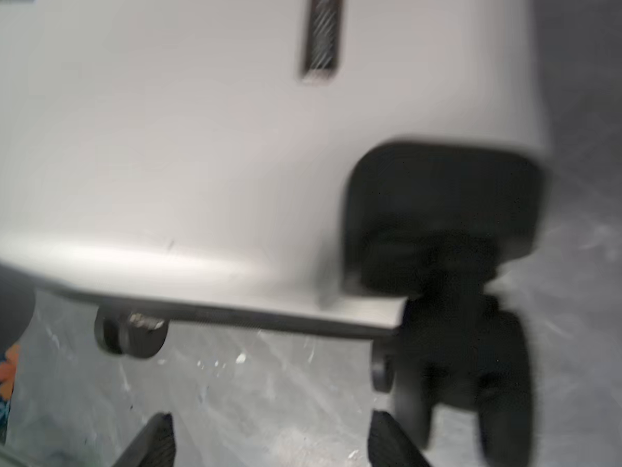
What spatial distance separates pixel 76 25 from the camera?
164 mm

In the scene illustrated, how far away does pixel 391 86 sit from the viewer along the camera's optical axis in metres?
0.136

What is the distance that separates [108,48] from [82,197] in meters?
0.072

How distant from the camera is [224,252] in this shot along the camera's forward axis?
0.130 m

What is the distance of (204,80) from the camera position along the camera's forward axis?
0.147 metres

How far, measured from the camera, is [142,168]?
0.142 meters

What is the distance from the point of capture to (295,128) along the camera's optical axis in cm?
13.6

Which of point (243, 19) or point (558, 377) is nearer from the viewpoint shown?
point (243, 19)

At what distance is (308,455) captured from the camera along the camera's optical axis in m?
0.357

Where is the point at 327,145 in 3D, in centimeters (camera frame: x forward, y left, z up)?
(13.3, -0.6, 3.1)

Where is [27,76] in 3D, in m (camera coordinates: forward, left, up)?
(0.161, 0.146, 0.076)

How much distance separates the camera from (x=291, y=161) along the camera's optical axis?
0.134m

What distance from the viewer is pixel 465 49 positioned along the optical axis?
0.449ft

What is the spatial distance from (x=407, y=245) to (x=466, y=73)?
0.223ft

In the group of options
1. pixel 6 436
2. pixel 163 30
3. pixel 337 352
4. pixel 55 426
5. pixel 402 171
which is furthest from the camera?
pixel 6 436

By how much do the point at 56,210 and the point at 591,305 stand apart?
1.195 ft

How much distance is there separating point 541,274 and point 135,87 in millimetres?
324

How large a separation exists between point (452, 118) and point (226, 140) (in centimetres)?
8.4

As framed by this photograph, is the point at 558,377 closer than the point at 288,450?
Yes

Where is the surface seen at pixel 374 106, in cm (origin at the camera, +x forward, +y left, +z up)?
(13.5, -2.3, 4.5)

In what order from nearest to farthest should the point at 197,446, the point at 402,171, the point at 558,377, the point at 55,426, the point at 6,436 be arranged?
the point at 402,171, the point at 558,377, the point at 197,446, the point at 55,426, the point at 6,436

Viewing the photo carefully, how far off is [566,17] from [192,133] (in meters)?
0.360
